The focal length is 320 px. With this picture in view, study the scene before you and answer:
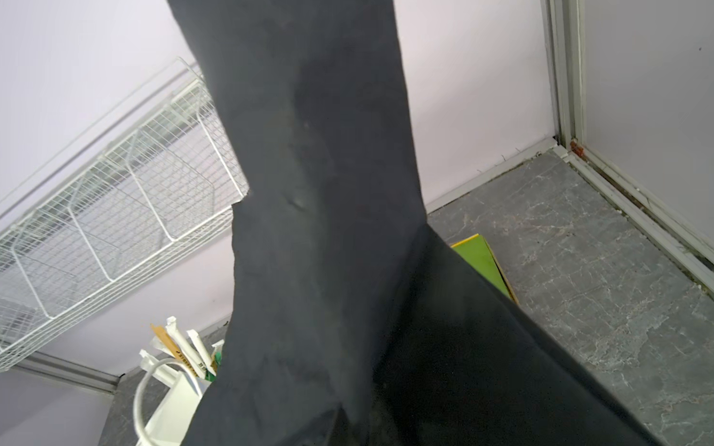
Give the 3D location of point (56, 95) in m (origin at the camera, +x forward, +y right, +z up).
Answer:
(0.421, -0.388, 0.155)

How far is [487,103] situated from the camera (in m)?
0.54

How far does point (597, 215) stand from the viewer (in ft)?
1.52

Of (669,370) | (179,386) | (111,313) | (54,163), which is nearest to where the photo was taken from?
(179,386)

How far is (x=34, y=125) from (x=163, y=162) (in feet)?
0.50

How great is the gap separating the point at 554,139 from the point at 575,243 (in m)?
0.23

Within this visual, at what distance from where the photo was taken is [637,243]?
0.42 meters

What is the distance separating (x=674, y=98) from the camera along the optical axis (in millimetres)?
357

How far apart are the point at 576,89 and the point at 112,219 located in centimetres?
79.3

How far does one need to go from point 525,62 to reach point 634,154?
0.666ft

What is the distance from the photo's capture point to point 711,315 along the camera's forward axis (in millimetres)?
346

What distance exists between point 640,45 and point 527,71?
0.16 metres

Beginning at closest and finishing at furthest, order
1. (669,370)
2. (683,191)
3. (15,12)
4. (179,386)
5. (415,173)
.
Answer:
(415,173) < (179,386) < (669,370) < (15,12) < (683,191)

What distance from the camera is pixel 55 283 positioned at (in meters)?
0.63

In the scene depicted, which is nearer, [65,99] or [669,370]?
[669,370]

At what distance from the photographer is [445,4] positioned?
1.416 feet

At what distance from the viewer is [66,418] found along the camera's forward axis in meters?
0.77

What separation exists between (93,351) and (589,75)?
1.14 m

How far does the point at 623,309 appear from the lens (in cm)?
38.7

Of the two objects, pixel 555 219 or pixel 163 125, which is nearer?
pixel 163 125

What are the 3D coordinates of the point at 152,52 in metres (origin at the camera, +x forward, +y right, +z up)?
(0.408, -0.257, 0.201)

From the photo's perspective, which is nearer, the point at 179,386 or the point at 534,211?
the point at 179,386

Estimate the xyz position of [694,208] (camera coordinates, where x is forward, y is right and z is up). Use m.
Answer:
(0.403, 0.426, 0.017)
